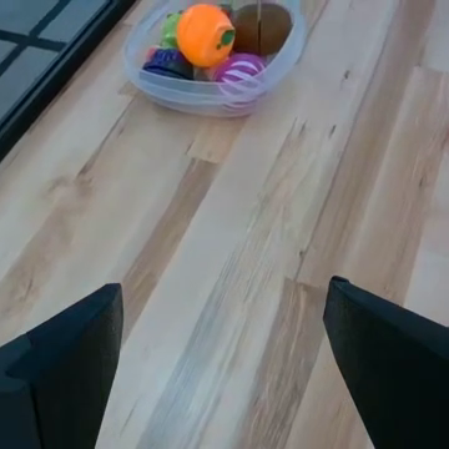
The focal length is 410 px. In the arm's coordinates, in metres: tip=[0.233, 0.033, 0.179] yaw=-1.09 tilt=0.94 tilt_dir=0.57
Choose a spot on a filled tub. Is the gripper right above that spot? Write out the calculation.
Filled tub: at (155, 87)
Going straight down, the gripper lands at: (235, 415)
Offset right in the picture ~ -0.056 m
Offset up in the picture ~ 0.281 m
Picture right, in the arm's axes = (cos(yaw), sin(yaw)) = (cos(-1.09), sin(-1.09)) = (0.462, -0.887)
Picture up, in the arm's axes = (-sin(yaw), cos(yaw)) = (0.887, 0.462)
Move = offset right * picture right + offset up * picture up = -0.056 * (0.462, -0.887) + 0.281 * (0.887, 0.462) = (0.223, 0.179) m
Target = tip + move = (0.233, 0.033) + (0.223, 0.179) = (0.456, 0.212) m
Distance to move = sqrt(0.223**2 + 0.179**2) = 0.286 m
Lined up (within 0.02 m)? 0.286 >= 0.02, so no
